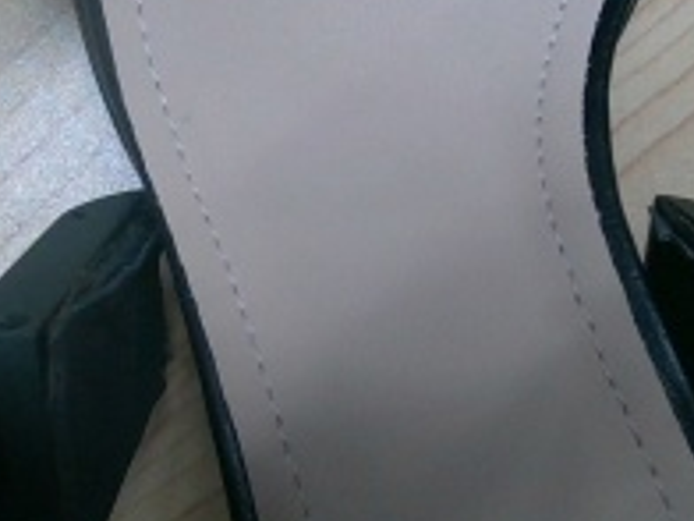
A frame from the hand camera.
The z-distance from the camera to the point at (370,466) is 7.5 cm.
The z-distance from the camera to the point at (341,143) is 8.8 cm.
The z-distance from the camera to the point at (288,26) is 9.3 cm.
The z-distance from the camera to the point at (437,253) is 8.2 cm.
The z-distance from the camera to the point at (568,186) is 8.6 cm.
